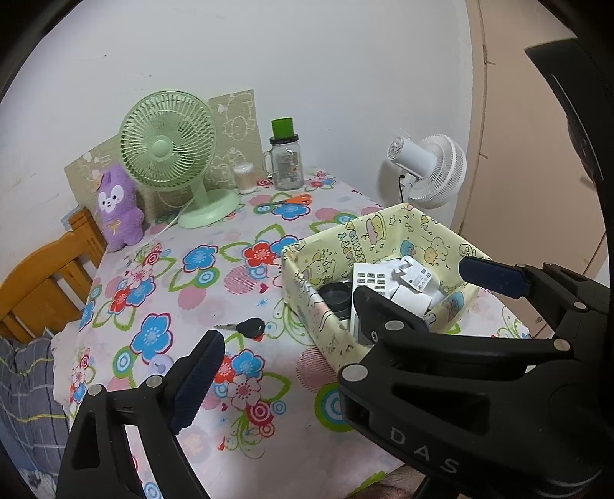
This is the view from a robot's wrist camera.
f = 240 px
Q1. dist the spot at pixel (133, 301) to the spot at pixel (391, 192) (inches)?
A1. 38.3 inches

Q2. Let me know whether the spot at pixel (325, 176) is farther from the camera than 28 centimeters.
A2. yes

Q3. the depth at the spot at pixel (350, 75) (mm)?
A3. 559 millimeters

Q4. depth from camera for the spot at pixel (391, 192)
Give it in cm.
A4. 93.1 centimeters

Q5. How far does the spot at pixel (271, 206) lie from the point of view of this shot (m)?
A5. 0.533 meters

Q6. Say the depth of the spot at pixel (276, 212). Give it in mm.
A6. 507 millimeters

